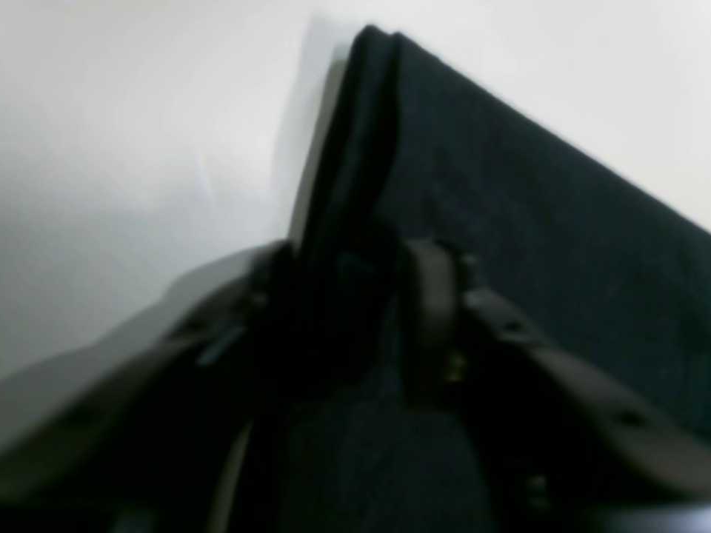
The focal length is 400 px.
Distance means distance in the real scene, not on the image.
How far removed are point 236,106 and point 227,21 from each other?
0.024 meters

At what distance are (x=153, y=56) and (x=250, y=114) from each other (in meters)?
0.028

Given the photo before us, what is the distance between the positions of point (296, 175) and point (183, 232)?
0.035 m

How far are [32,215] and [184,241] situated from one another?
0.035 m

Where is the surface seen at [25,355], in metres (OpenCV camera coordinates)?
(-0.082, 0.022, 0.099)

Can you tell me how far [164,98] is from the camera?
10.9cm

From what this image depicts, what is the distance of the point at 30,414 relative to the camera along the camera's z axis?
0.327 feet

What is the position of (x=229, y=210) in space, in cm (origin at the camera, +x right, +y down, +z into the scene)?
(-3.6, -1.6, 11.6)

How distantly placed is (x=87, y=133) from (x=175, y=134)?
0.021 m

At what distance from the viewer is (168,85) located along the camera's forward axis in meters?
0.110

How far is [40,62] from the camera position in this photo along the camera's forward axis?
9.9cm

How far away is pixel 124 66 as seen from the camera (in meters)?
0.106

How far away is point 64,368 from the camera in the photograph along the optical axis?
0.334 ft

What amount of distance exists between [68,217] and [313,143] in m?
0.067

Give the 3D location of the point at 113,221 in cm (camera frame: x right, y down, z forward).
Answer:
(-6.3, -1.2, 10.5)

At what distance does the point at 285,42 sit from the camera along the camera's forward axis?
12.2 centimetres

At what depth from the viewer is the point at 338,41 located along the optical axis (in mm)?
128

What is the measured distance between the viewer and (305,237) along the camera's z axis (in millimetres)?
110
